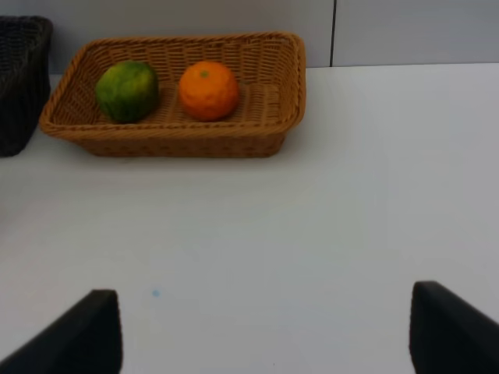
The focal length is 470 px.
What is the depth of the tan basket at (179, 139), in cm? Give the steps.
Actual size: about 29.3 cm
Edges: (49, 99), (306, 94)
Apparent size = sqrt((306 - 49)^2 + (99 - 94)^2) = 257 px
Distance = focal length * actual size / apparent size = 470 * 29.3 / 257 = 53.6 cm
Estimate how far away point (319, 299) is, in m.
0.416
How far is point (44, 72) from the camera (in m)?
0.600
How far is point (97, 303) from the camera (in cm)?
10.6
